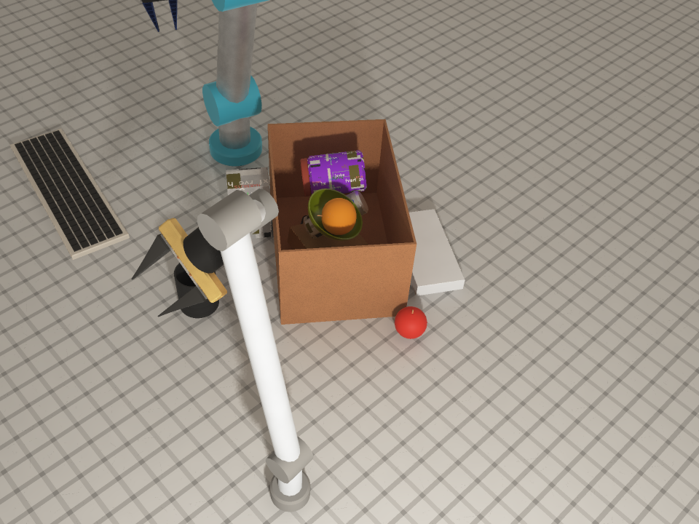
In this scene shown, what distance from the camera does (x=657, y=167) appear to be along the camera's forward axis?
6.518 feet

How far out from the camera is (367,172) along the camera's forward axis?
1817mm

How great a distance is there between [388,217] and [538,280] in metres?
0.359

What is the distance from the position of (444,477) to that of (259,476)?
1.079 feet

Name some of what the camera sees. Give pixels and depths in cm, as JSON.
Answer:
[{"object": "keyboard", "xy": [68, 193], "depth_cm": 179.9}]

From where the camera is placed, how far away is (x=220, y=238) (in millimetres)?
916

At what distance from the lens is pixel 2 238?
5.642 feet

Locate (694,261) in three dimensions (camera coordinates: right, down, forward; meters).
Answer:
(0.787, -0.001, 1.770)

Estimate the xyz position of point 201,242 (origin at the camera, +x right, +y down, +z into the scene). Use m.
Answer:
(-0.230, -0.030, 1.206)

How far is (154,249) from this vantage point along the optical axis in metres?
1.259

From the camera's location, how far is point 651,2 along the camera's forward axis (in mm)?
2550

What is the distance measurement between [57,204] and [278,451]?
2.955 ft

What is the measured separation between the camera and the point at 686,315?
1.662 m

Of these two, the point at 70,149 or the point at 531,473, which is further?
the point at 70,149

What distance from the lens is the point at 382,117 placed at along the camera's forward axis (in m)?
2.073

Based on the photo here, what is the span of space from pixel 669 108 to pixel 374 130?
0.952 meters

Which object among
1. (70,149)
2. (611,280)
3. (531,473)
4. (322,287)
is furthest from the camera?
(70,149)

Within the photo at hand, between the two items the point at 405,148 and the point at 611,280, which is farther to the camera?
the point at 405,148
